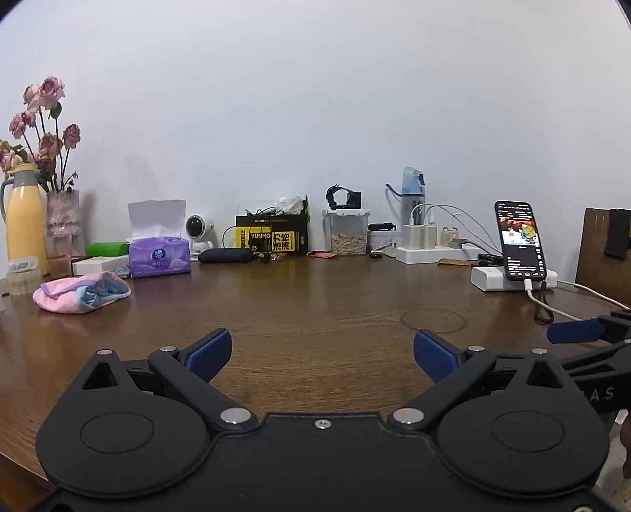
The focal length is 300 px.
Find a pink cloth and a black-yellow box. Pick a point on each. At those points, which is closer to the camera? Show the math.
Pink cloth: at (84, 294), depth ≈ 30.3 cm
Black-yellow box: at (281, 233), depth ≈ 78.2 cm
Compare the depths: 30.3 < 78.2
Closer to the camera: pink cloth
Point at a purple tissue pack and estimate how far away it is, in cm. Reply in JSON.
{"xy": [156, 255], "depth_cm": 54.2}
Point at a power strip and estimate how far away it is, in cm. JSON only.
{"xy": [487, 278], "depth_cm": 39.9}
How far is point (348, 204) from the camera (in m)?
0.784
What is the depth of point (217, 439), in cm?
5.1
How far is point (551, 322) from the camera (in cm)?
26.7
